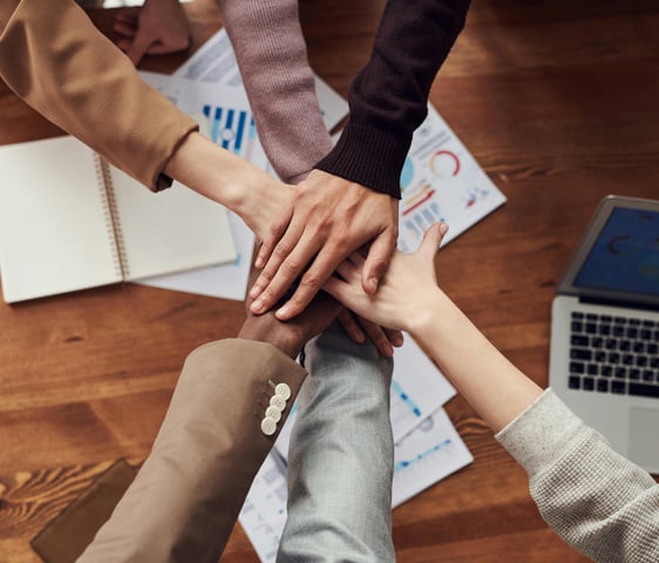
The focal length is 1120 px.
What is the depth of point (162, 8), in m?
1.472
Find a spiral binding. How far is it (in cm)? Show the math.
Location: (111, 217)
Endpoints: (97, 155), (124, 278)
Size in pixels = sqrt((124 - 97)^2 + (278 - 155)^2) = 126 px
Physical size ≈ 16.5 cm
Distance from the camera = focal length * physical size / size in pixels = 1120 * 16.5 / 126 = 146.7 cm
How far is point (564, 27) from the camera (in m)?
1.551
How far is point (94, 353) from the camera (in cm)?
143.6
